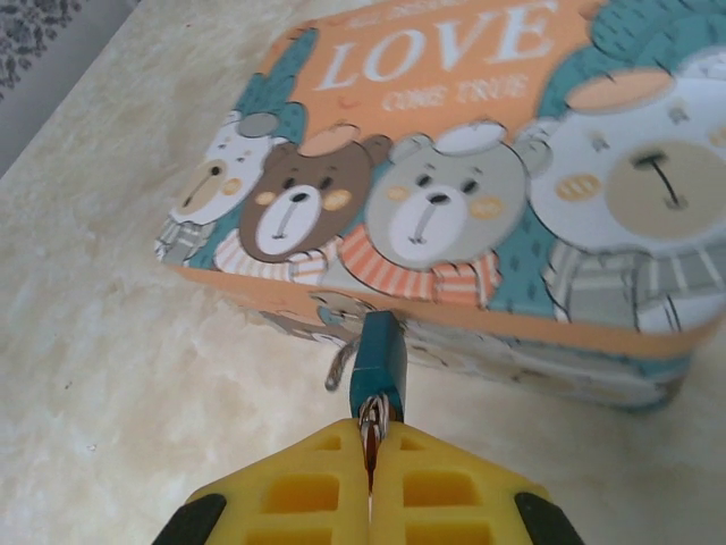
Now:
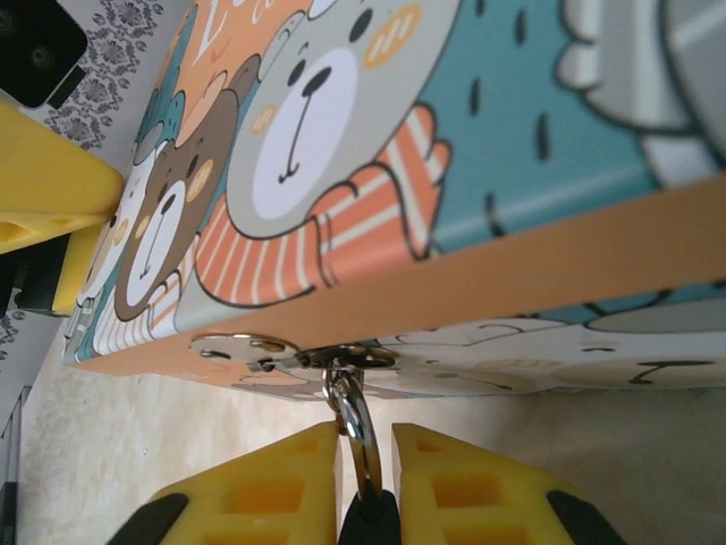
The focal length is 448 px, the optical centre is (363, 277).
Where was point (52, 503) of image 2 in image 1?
out of view
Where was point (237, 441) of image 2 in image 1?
[240, 405]
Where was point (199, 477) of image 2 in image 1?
on the gripper
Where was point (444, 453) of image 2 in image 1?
on the gripper
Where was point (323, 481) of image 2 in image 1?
on the gripper
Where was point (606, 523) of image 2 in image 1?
on the gripper
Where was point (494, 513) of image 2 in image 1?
on the gripper
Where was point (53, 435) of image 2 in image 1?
out of view
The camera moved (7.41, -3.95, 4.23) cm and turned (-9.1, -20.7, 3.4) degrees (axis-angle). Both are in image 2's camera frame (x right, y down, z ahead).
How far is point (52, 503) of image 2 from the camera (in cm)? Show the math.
Same point in image 1: out of view, so can't triangulate
Depth ≈ 33.6 cm
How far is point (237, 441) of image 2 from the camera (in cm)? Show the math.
Same point in image 1: (240, 405)
Lens distortion: small
Corrected for the turn = (240, 405) rotated by (9.1, 20.7, -3.4) degrees = (412, 330)
Parallax in x = 412 - 237 = 175 px
Pixels from centre = 412 - 363 = 49 px
Depth = (focal length × move right - pixels from centre × move ahead) / parallax = (448 × 7.41 - 49 × 4.23) / 175 = (3319.68 - 207.27) / 175 = 3112.41 / 175 = 17.8 cm
